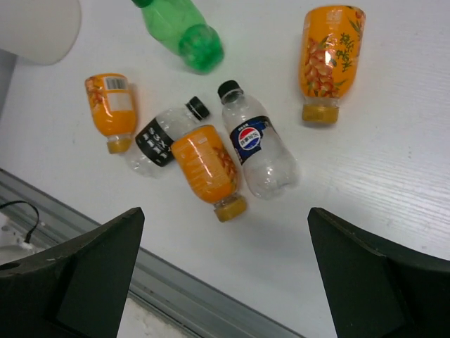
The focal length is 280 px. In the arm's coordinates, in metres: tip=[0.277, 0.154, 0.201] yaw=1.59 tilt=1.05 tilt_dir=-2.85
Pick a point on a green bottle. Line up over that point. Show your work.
Green bottle: pixel (176, 22)
Where the gripper would land: (299, 212)
Error right in the picture ≈ -0.108 m
Error up in the picture ≈ 0.216 m
Picture right, in the arm's axes = (cos(yaw), sin(yaw)) = (cos(1.59), sin(1.59)) = (-0.019, 1.000)
Picture up, in the arm's axes = (-sin(yaw), cos(yaw)) = (-1.000, -0.019)
Move = error right × picture right + error up × picture up = -0.108 × (-0.019, 1.000) + 0.216 × (-1.000, -0.019) = (-0.214, -0.112) m
New position = tip + move = (0.277, 0.154) + (-0.214, -0.112) = (0.063, 0.042) m
Length of the move = √((-0.214)² + (-0.112)²) = 0.242 m
Lined up already (within 0.02 m)? 0.242 ≥ 0.02, so no
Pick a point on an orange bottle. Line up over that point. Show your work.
Orange bottle: pixel (333, 28)
Where the gripper would land: (299, 212)
Error right in the picture ≈ 0.058 m
Error up in the picture ≈ 0.182 m
Picture right, in the arm's axes = (cos(yaw), sin(yaw)) = (cos(1.59), sin(1.59)) = (-0.019, 1.000)
Picture up, in the arm's axes = (-sin(yaw), cos(yaw)) = (-1.000, -0.019)
Move = error right × picture right + error up × picture up = 0.058 × (-0.019, 1.000) + 0.182 × (-1.000, -0.019) = (-0.183, 0.055) m
New position = tip + move = (0.277, 0.154) + (-0.183, 0.055) = (0.094, 0.209) m
Length of the move = √((-0.183)² + 0.055²) = 0.191 m
Lined up already (within 0.02 m)? 0.191 ≥ 0.02, so no
